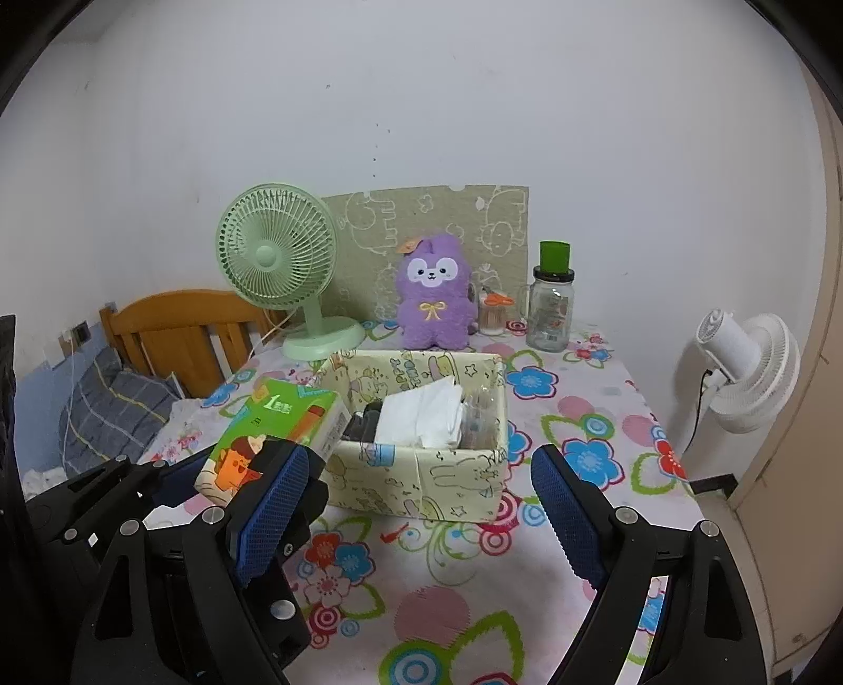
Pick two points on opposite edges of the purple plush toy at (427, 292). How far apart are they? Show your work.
Physical size ≈ 12.7 cm
Edge pixels: (399, 294), (469, 291)
Apparent size = √((469 - 399)² + (294 - 291)²) = 70 px
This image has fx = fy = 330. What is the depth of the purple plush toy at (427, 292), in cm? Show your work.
Distance from the camera = focal length × physical size / apparent size = 330 × 12.7 / 70 = 59.9 cm
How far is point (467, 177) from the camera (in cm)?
54.9
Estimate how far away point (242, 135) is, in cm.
53.3
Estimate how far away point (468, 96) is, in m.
0.461
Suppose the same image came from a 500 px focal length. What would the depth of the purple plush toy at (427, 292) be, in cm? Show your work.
Distance from the camera = focal length × physical size / apparent size = 500 × 12.7 / 70 = 90.7 cm
